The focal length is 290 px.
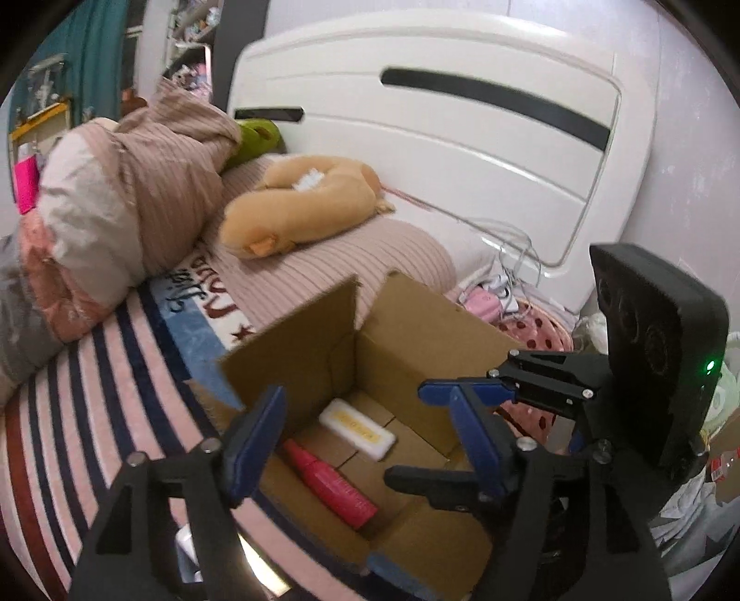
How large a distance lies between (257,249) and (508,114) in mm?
525

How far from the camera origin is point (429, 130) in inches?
20.57

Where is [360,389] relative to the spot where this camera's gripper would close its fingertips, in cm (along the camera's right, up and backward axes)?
(-1.1, -6.0, -21.5)

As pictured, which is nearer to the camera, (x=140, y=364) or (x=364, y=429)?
(x=364, y=429)

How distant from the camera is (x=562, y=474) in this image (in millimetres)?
64

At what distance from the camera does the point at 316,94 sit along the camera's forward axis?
0.66 m

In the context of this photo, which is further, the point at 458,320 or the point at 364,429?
the point at 364,429

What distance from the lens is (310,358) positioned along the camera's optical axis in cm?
24.4

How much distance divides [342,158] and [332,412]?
1.773 ft

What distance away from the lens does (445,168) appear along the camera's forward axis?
0.54 m

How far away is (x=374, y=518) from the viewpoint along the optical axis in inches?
9.23

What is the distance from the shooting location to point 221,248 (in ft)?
1.62

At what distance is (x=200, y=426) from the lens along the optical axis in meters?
0.29

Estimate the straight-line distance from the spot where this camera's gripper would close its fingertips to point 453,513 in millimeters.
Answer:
119

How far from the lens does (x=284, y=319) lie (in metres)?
0.19

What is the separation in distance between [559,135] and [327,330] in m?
0.53

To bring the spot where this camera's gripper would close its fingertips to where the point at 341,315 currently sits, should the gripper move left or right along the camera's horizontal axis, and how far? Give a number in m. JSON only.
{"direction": "left", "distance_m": 0.024}

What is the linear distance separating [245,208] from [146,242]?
0.21 meters

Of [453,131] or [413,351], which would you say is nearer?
[413,351]

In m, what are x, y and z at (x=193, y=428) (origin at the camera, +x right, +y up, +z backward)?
(-0.219, -0.144, -0.283)

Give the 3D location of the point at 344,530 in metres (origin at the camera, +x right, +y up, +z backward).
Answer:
(-0.020, -0.182, -0.186)

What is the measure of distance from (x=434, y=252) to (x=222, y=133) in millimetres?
497

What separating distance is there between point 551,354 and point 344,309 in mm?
169

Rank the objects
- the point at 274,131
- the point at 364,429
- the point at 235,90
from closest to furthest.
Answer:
the point at 364,429, the point at 274,131, the point at 235,90

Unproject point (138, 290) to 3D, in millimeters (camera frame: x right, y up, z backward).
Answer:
(-480, 47, -446)

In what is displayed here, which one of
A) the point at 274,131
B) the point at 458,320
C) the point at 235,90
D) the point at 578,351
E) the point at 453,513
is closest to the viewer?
the point at 453,513

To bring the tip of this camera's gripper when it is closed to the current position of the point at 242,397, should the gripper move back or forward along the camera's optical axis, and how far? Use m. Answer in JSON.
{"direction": "forward", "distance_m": 0.068}
